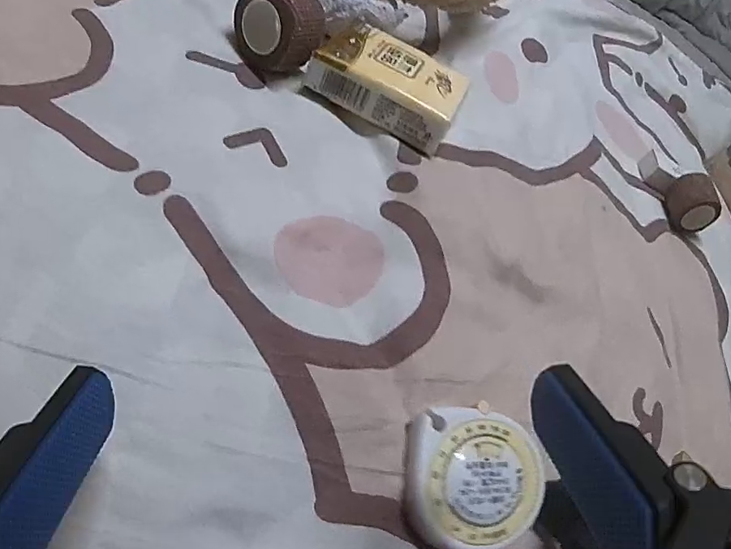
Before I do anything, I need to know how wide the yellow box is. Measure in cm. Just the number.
7.1
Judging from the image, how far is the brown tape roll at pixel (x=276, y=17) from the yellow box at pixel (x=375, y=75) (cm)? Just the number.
5.6
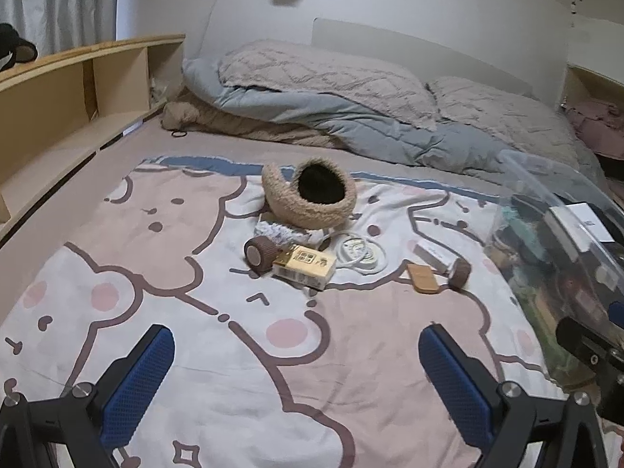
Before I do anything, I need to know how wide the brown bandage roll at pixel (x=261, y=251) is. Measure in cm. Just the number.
4.8
